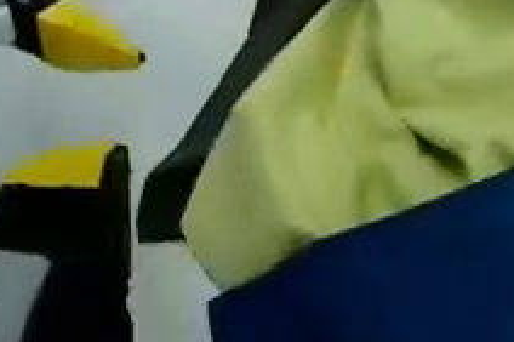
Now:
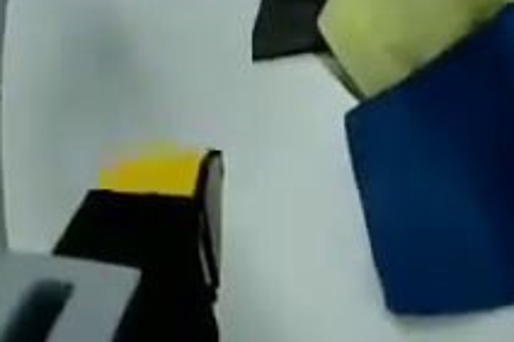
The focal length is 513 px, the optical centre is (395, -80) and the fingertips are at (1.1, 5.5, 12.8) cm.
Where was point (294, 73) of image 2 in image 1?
[169, 260]
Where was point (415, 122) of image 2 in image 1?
[265, 320]
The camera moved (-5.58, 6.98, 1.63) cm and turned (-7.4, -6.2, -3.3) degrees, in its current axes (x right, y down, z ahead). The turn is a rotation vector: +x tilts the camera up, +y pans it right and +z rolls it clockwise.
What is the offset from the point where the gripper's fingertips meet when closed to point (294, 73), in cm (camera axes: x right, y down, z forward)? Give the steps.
Same point in image 1: (169, 260)
Lens distortion: too large to triangulate
Depth ≈ 21.3 cm
Right of the camera ≈ -4.4 cm
Down from the camera ≈ 6.7 cm
From the fingertips = (right, down, depth) − fingertips = (-4.4, 6.7, 21.3) − (1.1, 5.5, 12.8) = (-5.5, 1.2, 8.5) cm
Between the fingers? no
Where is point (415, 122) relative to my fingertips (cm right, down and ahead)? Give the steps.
Same point in image 1: (265, 320)
Lens distortion: too large to triangulate
Depth ≈ 16.8 cm
Right of the camera ≈ 0.7 cm
Down from the camera ≈ 7.0 cm
From the fingertips = (right, down, depth) − fingertips = (0.7, 7.0, 16.8) − (1.1, 5.5, 12.8) = (-0.4, 1.5, 4.0) cm
Between the fingers? no
